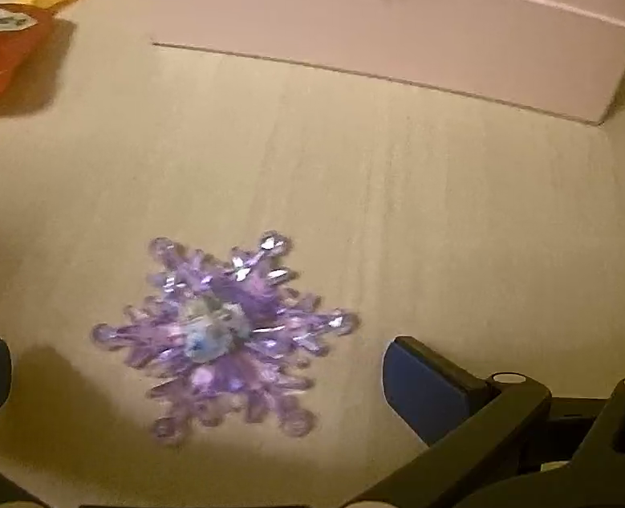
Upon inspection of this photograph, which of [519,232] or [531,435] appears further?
[519,232]

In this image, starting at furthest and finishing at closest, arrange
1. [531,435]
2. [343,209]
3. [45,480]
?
[343,209] > [45,480] > [531,435]

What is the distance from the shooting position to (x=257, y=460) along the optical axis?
0.145 metres

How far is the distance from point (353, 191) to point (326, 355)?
0.197ft

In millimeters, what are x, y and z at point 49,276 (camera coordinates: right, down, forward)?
(-78, 8, 167)

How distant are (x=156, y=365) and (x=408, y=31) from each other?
0.149 metres

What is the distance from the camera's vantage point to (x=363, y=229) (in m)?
0.191

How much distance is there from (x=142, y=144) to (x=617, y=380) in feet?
0.583

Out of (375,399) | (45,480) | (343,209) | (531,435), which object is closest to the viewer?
(531,435)

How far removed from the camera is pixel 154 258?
0.176 metres

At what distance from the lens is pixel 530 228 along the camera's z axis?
0.199 meters

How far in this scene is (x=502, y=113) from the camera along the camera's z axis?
23.2cm

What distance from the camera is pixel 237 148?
0.673ft

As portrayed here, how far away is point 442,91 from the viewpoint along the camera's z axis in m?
0.235

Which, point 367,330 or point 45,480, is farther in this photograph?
point 367,330

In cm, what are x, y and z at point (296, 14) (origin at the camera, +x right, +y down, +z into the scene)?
(-0.4, -8.9, 21.4)

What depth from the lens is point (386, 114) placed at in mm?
223

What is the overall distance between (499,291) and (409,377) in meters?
0.073

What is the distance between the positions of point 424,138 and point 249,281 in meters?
0.089

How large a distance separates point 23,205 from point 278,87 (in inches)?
4.17

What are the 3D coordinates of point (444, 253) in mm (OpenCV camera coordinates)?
(42, 0, 189)

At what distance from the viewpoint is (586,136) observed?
9.10 inches

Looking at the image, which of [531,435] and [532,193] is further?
[532,193]
